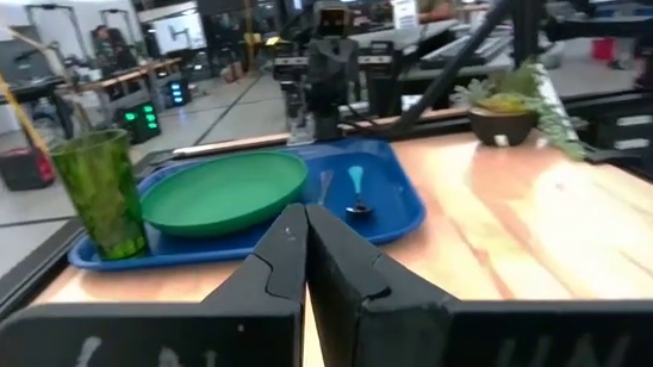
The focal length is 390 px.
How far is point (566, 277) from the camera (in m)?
0.32
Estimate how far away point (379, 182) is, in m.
0.57
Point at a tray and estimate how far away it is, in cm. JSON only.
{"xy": [389, 194], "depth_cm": 53.1}
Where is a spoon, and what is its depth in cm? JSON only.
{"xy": [360, 210], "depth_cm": 48.5}
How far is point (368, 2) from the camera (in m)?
1.31
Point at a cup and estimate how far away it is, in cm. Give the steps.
Position in the image: (93, 163)
Edges: (87, 135), (110, 260)
Size in pixels = sqrt((110 - 87)^2 + (260 - 135)^2) = 127 px
Actual size ≈ 15.6 cm
Depth = focal length * actual size / size in pixels = 390 * 15.6 / 127 = 47.9 cm
